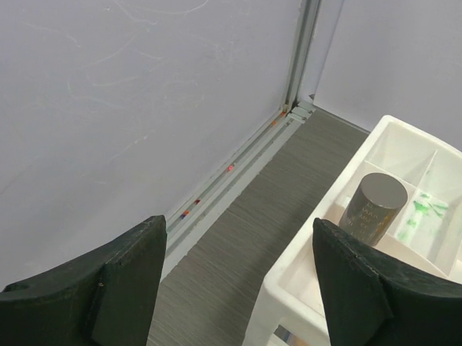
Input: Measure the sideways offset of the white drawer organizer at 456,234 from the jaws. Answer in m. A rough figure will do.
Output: right: 0.19
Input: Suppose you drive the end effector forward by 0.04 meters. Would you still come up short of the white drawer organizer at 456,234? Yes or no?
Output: Yes
